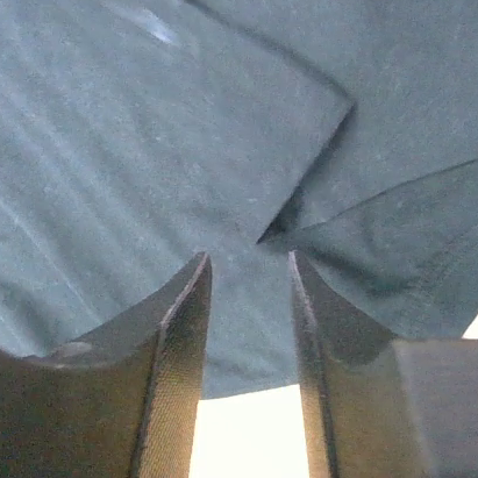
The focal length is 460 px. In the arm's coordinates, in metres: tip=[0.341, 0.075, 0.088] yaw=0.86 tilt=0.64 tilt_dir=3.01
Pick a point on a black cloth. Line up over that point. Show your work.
Black cloth: pixel (125, 94)
Where the gripper would land: (309, 197)
Offset right in the image ≈ -0.095 m
Offset up in the image ≈ 0.043 m
Image right, in the arm's axes = (cos(yaw), sin(yaw)) = (cos(0.86), sin(0.86)) = (0.652, 0.758)
Image up, in the arm's axes = (-sin(yaw), cos(yaw)) = (-0.758, 0.652)
Move = offset right × image right + offset up × image up = -0.095 × (0.652, 0.758) + 0.043 × (-0.758, 0.652) = (-0.095, -0.044) m
New position = tip + move = (0.341, 0.075) + (-0.095, -0.044) = (0.246, 0.031) m
Distance to move = √((-0.095)² + (-0.044)²) = 0.105 m
Lined up before the move (within 0.02 m)? 0.105 ≥ 0.02, so no
